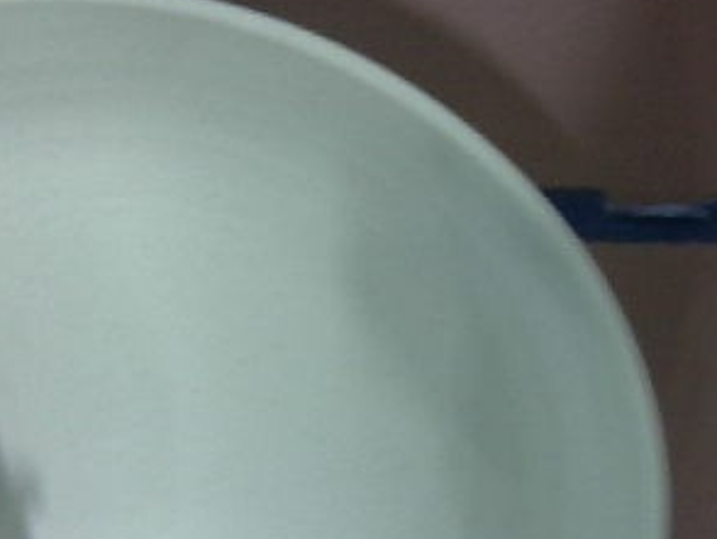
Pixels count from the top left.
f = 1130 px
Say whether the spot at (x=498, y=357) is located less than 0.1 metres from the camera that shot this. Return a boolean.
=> false
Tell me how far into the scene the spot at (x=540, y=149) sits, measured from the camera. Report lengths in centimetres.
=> 20.2 centimetres
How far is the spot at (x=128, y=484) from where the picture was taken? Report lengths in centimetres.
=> 22.4 centimetres
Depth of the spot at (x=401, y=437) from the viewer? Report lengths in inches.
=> 8.6 inches
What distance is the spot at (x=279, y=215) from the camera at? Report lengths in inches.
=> 8.0 inches
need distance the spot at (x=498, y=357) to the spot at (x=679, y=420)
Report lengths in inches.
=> 1.6 inches
